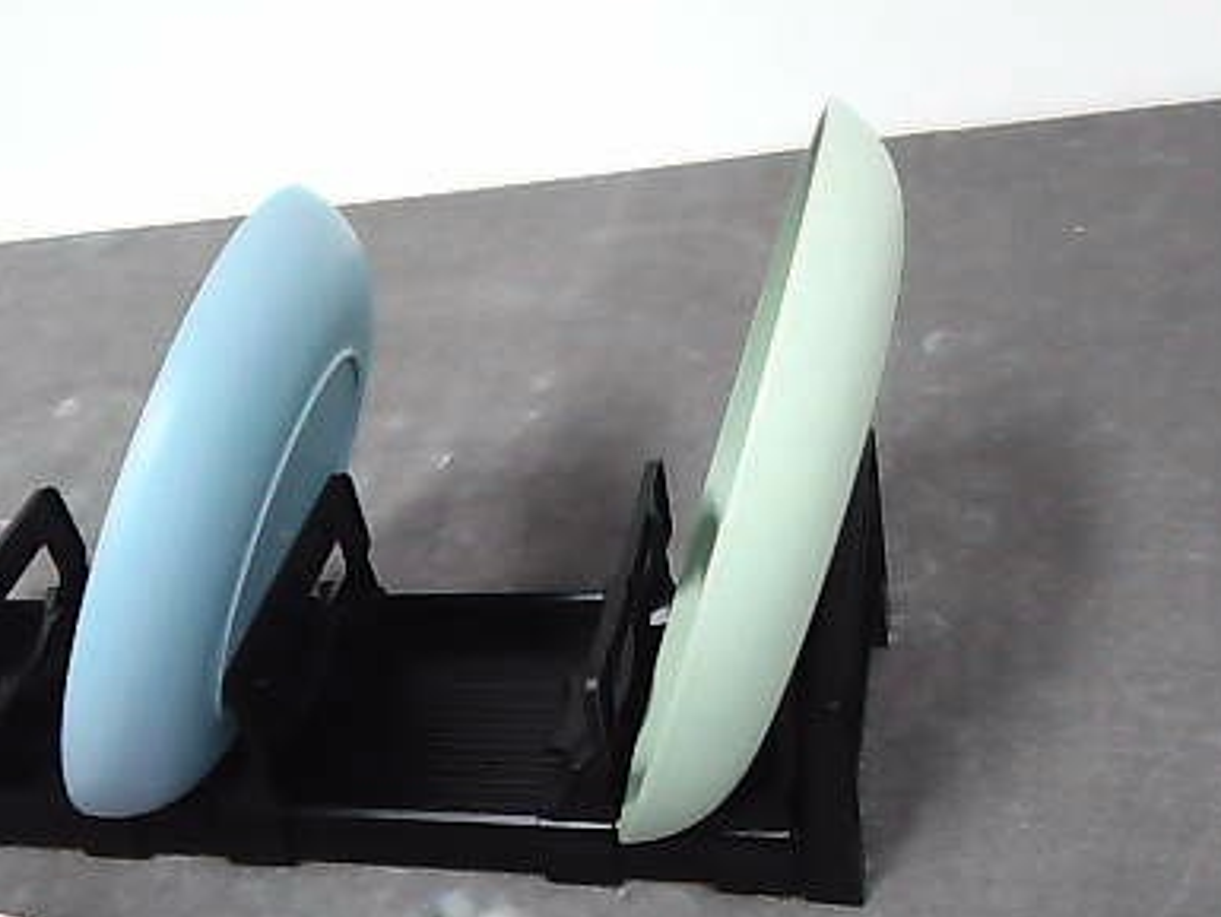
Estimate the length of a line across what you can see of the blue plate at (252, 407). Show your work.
Physical size ≈ 18.1 cm
Edges: (87, 809), (338, 216)
Apparent size = √((338 − 87)² + (809 − 216)²) = 644 px
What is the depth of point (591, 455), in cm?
59.4
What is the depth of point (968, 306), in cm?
60.2
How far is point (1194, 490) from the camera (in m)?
0.49
